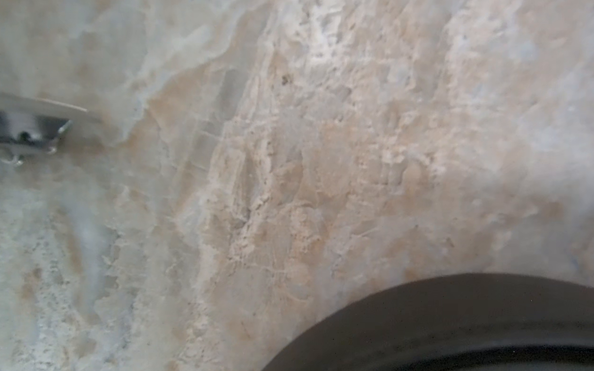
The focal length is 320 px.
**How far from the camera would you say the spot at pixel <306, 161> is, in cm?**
8.7 cm

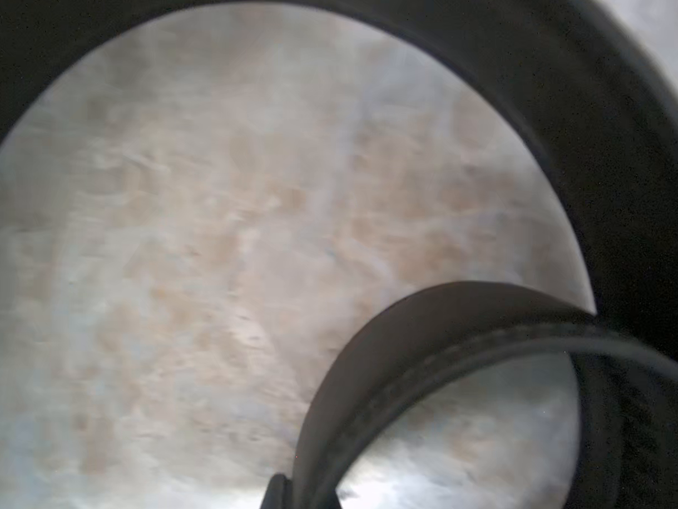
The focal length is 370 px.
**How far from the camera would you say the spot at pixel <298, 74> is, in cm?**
8.7 cm

